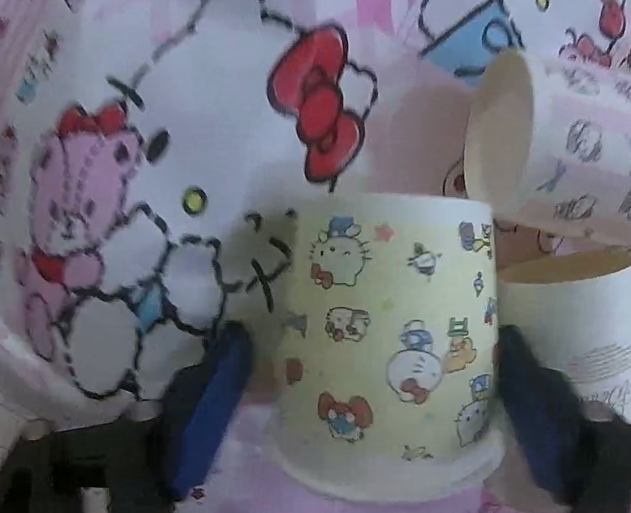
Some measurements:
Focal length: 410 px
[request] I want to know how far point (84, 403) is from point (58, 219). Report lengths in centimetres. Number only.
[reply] 6.0
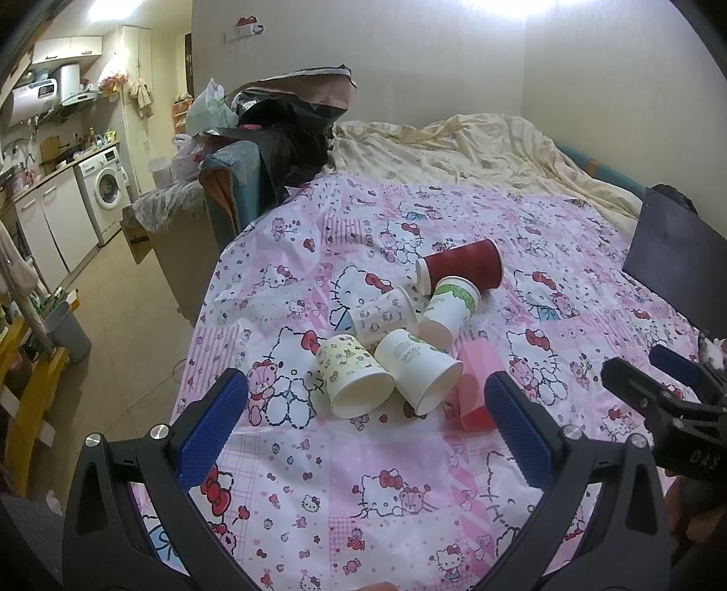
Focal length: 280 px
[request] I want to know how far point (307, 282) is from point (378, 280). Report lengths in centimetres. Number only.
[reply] 11.8
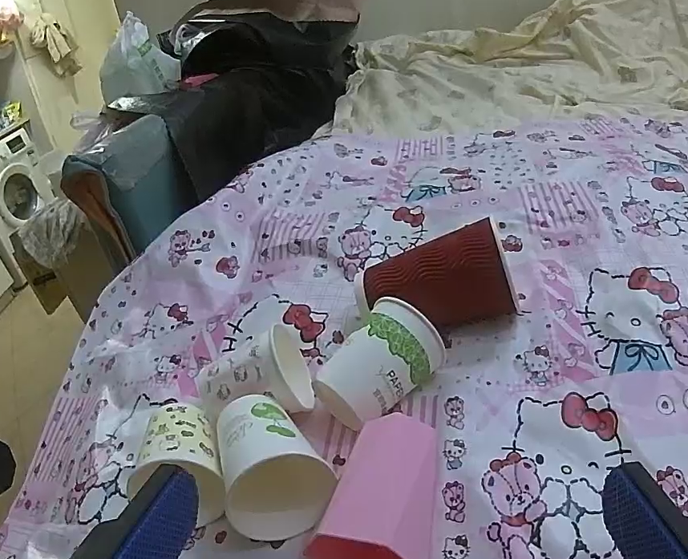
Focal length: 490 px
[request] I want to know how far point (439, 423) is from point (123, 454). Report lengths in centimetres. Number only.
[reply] 26.0
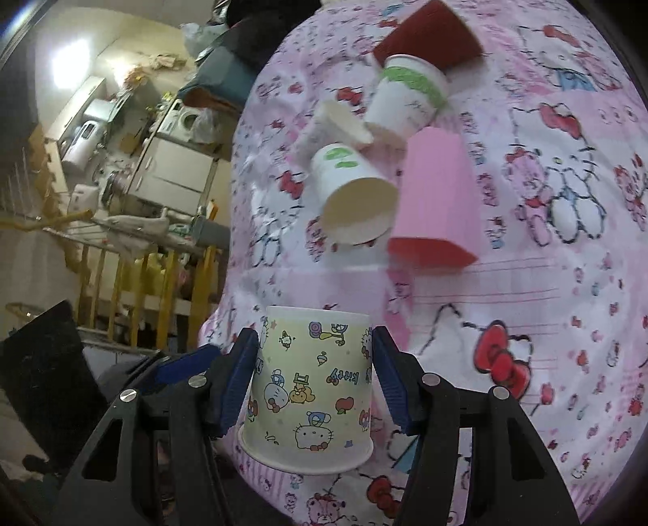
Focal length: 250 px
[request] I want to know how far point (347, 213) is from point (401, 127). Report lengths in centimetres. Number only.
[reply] 9.5
